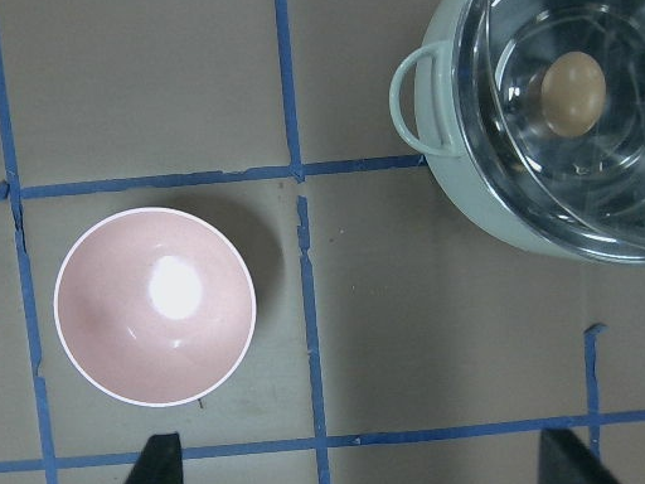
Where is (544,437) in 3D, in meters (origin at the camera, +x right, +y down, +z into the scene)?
(0.054, 0.048, 0.145)

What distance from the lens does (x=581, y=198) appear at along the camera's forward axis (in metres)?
0.44

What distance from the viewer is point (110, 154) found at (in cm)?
48.3

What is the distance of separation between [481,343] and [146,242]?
0.29m

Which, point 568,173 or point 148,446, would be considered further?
point 568,173

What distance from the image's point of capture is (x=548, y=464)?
0.14 meters

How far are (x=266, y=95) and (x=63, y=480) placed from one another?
14.89 inches

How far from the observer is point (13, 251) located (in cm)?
48.8

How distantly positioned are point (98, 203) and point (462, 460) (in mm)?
384

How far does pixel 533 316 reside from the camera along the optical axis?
50.4 centimetres

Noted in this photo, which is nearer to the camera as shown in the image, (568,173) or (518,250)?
(568,173)

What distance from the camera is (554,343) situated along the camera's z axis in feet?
1.66

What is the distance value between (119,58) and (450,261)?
1.058ft

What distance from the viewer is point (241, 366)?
503 mm

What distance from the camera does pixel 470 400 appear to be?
1.672 feet

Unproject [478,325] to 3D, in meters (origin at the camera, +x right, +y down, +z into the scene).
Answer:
(0.133, 0.072, 0.503)

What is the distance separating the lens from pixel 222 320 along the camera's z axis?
1.575 feet

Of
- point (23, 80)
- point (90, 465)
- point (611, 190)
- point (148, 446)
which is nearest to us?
point (148, 446)

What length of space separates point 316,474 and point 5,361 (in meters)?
0.29

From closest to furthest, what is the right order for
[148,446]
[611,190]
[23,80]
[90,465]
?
[148,446]
[611,190]
[23,80]
[90,465]

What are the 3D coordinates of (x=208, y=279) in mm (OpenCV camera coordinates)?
(-95, 31, 484)

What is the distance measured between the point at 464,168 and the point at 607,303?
0.746ft
